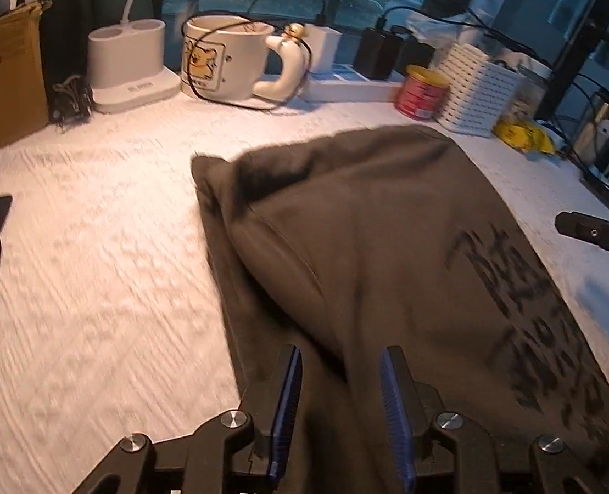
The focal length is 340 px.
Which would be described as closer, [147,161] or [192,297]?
[192,297]

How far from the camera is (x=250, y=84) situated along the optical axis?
33.2 cm

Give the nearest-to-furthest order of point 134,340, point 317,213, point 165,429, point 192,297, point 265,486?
point 265,486
point 165,429
point 134,340
point 192,297
point 317,213

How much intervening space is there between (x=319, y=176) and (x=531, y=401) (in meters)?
0.201

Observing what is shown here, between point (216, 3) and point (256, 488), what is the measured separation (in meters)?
0.486

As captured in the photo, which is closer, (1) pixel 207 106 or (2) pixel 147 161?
(2) pixel 147 161

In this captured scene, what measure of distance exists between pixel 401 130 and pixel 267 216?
0.170m

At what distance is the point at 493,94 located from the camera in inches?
14.48

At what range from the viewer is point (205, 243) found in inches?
7.98

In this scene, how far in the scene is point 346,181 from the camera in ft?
0.756

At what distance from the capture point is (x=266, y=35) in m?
0.296

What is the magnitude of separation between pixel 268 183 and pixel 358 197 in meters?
0.060

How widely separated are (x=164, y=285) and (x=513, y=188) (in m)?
0.379

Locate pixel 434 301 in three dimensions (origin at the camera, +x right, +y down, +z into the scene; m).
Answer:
(0.072, 0.030, 0.176)

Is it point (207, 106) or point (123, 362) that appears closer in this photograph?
point (123, 362)

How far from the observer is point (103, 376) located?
13.6 cm

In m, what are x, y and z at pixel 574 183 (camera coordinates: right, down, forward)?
(0.439, -0.116, 0.420)

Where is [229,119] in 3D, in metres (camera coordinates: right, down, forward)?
(-0.074, -0.124, 0.307)

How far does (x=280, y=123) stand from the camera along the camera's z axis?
1.045 feet

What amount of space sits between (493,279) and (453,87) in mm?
297

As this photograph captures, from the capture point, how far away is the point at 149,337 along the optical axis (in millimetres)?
156

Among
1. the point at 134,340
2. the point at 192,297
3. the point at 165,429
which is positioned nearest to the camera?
the point at 165,429

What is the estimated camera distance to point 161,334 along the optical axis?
158 millimetres
